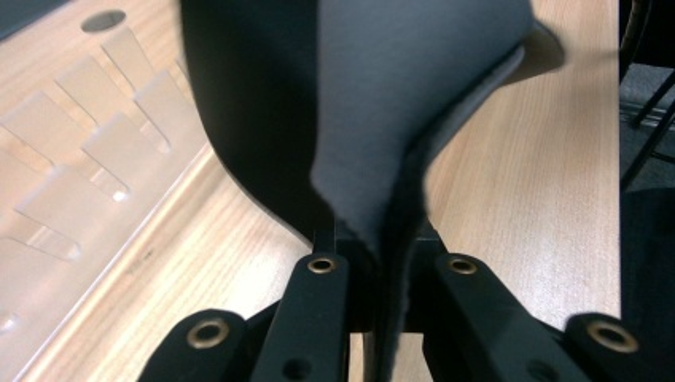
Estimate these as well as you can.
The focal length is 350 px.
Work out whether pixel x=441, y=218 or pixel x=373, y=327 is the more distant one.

Pixel x=441, y=218

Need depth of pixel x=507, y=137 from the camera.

27 centimetres

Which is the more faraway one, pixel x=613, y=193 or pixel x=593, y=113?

Pixel x=593, y=113

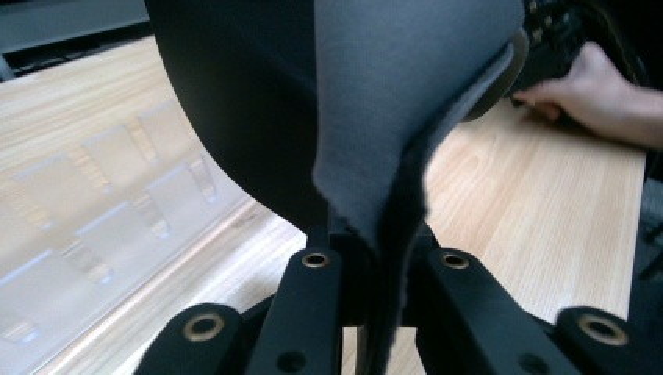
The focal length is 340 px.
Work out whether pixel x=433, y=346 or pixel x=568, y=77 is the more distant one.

Pixel x=568, y=77

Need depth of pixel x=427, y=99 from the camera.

7 centimetres

